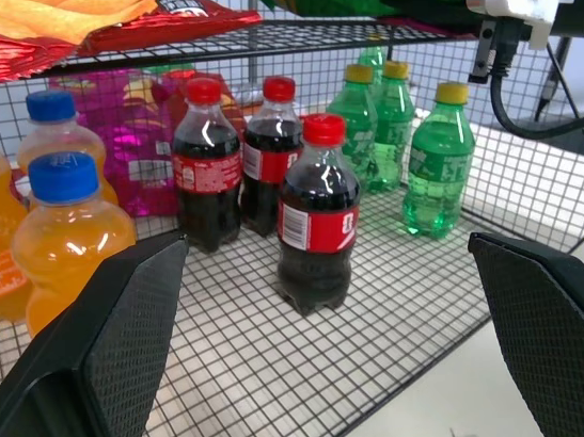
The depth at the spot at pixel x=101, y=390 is 6 cm.
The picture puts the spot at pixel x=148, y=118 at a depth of 44 cm.
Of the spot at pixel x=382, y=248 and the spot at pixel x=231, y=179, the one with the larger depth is the spot at pixel x=382, y=248.
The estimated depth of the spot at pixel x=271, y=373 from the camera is 28 cm.
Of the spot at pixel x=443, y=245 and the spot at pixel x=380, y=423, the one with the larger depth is the spot at pixel x=443, y=245.
